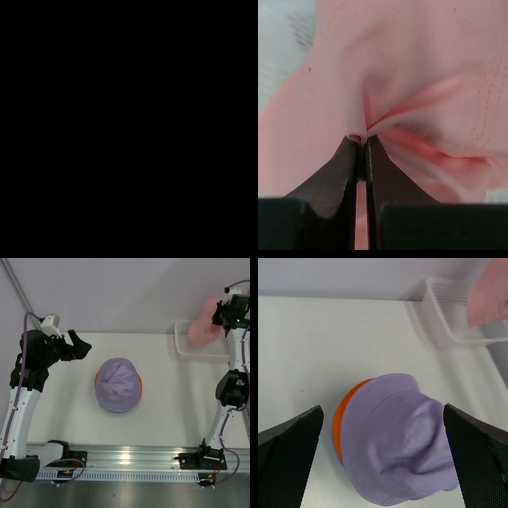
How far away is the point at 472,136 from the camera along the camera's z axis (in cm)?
16.1

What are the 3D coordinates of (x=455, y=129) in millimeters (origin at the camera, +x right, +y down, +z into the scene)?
(32, 2, 158)

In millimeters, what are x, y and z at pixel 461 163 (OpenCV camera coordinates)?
(36, 17, 166)

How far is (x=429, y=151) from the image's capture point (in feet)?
0.523

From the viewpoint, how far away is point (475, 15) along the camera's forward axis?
16.2 centimetres

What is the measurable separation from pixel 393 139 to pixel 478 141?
41 mm

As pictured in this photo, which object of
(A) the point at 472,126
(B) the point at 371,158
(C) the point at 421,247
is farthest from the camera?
(A) the point at 472,126

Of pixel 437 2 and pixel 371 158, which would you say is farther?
pixel 437 2

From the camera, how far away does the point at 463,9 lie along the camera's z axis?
0.161 metres

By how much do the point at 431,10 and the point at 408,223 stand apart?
141mm

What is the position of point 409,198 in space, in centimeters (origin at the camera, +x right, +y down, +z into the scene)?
(0.6, 1.6, 8.0)

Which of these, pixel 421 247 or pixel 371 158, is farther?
pixel 371 158

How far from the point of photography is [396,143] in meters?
0.151

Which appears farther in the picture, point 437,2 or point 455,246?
point 437,2

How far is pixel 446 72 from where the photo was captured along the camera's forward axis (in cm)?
15.8

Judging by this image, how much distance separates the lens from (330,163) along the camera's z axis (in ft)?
0.353

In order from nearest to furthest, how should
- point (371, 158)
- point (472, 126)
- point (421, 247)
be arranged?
point (421, 247), point (371, 158), point (472, 126)

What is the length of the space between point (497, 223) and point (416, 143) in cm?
11.9

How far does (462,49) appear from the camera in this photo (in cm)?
16.0

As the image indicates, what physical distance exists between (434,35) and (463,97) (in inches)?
1.23

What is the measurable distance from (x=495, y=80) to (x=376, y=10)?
6.5cm

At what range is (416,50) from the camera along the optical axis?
0.523ft

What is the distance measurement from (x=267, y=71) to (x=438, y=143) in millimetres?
276
